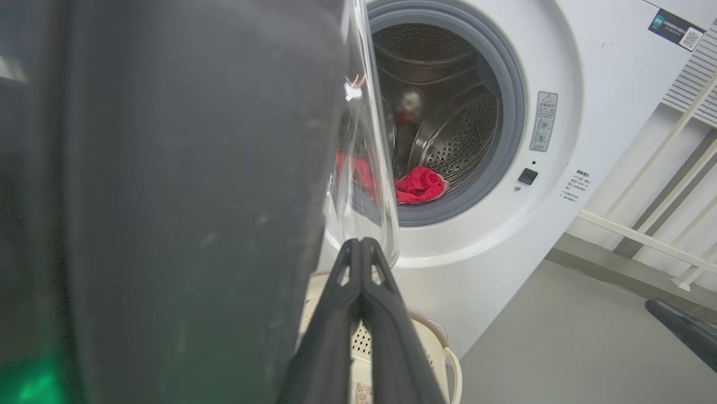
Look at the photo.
Operator: camera distance: the spot at <506, 63> less than the white railing seen at <655, 243>? (Y/N)
Robot: Y
Operator: Distance from the spot at <436, 335> to the white railing seen at <655, 243>? [millimeters] No need to be exact. Say it as you would aloud.
Robot: one thousand four hundred sixty millimetres
Operator: I want to know how far the spot at <430, 329> is from the camera. [millimeters] No need to be exact. Say it as you would aloud.
Robot: five hundred seventy-six millimetres
Operator: What is the distance between the spot at <462, 325> and the spot at <405, 267>, measured point to point? [millimeters] No need to be exact. Say it as you would aloud.
Robot: one hundred sixty-eight millimetres
Operator: Verify: the spot at <680, 283> has smaller depth from the camera than the spot at <436, 335>. (Y/N)
Robot: N
Operator: How far away does the spot at <657, 362> sit from the point where this was shot? [millimeters] No need to be exact. Say it as you would aloud.
Robot: one thousand twenty millimetres
